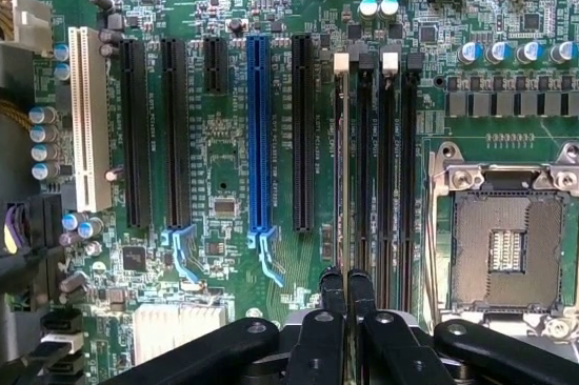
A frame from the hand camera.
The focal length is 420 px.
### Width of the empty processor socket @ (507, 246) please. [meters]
0.048 meters

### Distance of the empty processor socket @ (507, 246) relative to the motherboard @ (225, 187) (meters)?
0.138 meters

